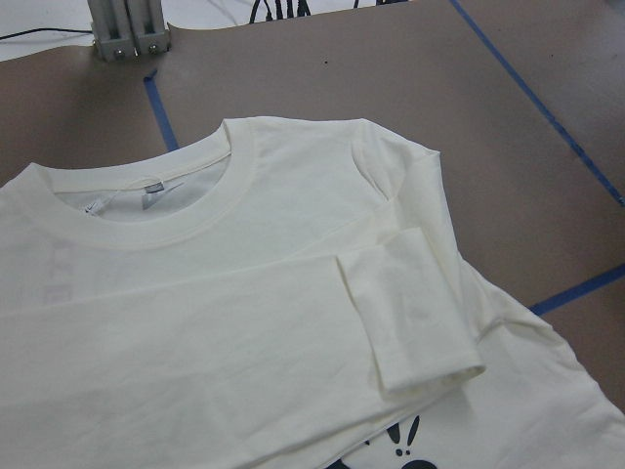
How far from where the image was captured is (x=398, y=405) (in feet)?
1.039

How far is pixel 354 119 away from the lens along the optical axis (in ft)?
1.484

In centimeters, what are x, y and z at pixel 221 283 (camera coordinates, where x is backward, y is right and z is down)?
(-34.7, -7.0, 3.6)

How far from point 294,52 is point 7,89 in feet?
0.913

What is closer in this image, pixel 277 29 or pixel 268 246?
pixel 268 246

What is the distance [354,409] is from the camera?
31.2cm

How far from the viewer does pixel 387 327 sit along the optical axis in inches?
13.66

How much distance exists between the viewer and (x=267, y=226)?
0.380m

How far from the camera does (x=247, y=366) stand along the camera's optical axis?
12.52 inches

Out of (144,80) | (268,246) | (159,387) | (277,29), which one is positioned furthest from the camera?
(277,29)

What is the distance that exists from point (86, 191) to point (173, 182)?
6.8 centimetres

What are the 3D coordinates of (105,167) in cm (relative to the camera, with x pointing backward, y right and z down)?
(-38.5, -17.5, -5.9)

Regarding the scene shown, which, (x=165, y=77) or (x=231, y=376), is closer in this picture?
(x=231, y=376)

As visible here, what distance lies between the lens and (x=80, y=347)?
1.012 ft

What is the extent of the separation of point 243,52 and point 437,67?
219mm

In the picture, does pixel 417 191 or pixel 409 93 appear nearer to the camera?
pixel 417 191

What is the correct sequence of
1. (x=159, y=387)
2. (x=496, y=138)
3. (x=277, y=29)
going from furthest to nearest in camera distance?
(x=277, y=29) → (x=496, y=138) → (x=159, y=387)

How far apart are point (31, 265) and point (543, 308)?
406mm

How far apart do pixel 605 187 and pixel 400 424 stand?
0.334m

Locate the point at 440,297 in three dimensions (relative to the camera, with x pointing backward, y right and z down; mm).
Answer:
(-345, 97, 46)

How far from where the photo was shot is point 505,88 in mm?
517

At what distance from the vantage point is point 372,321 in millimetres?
350

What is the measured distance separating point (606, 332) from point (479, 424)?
150mm
